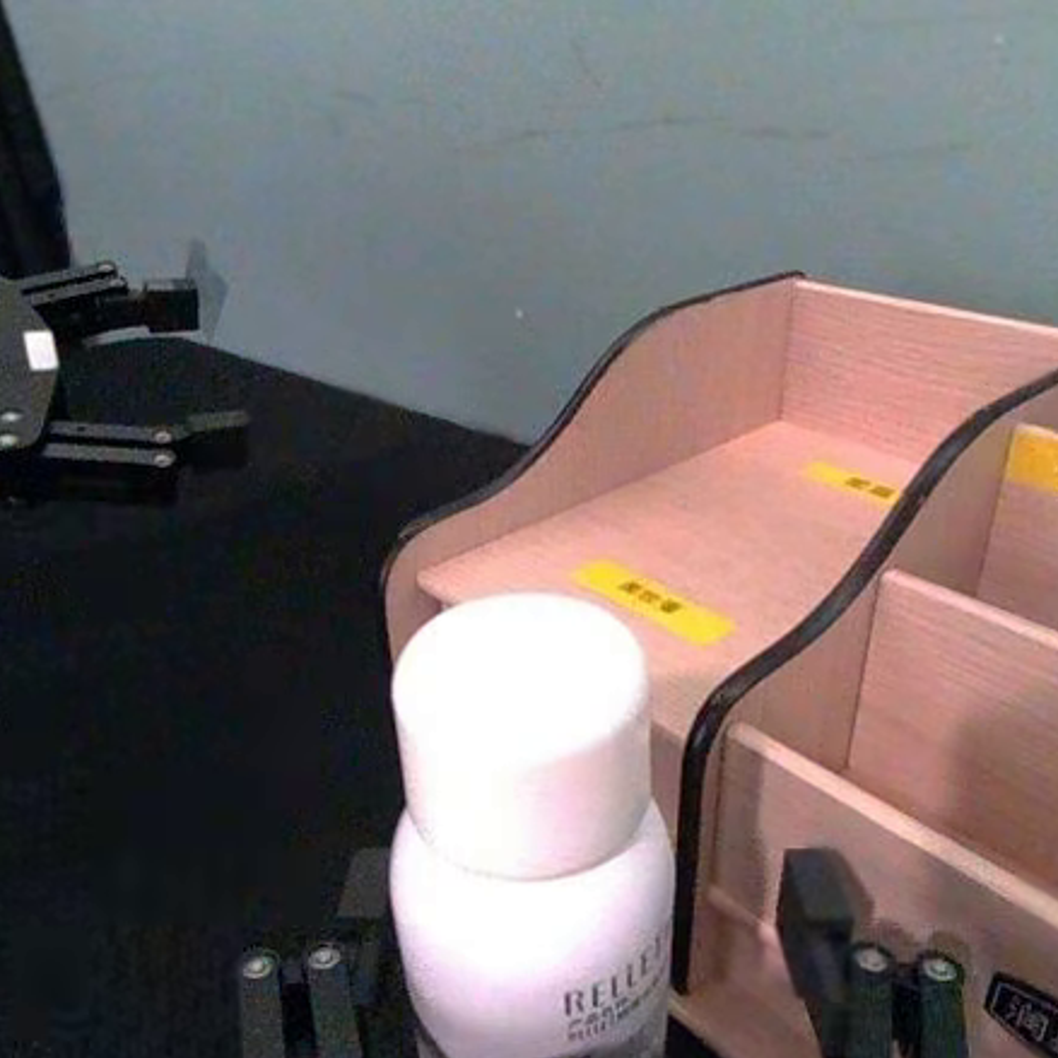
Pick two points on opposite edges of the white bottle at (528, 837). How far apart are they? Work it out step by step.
Actual span ≈ 4.1 cm
Edge pixels: (391, 855), (661, 821)
Apparent span = √((661 − 391)² + (855 − 821)²) = 272 px
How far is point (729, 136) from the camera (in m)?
0.411
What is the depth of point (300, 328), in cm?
68.1
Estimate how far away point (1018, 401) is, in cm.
24.6
